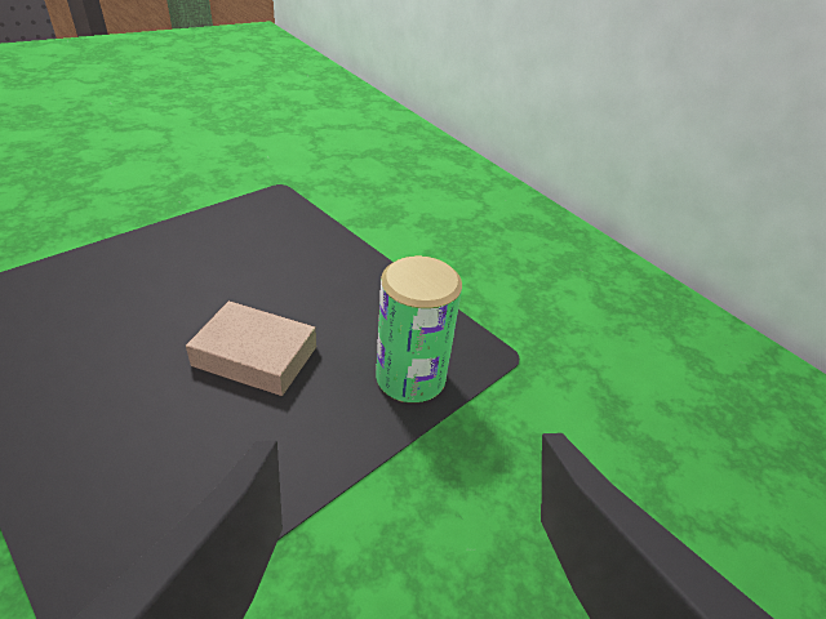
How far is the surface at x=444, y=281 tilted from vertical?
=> 90 degrees.
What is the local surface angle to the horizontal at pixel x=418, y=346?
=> 90 degrees.
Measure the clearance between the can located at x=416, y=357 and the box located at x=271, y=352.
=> 67 mm.
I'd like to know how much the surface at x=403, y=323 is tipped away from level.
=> 90 degrees.
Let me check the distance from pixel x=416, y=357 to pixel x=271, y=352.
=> 136 mm.
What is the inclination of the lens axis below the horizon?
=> 41 degrees.
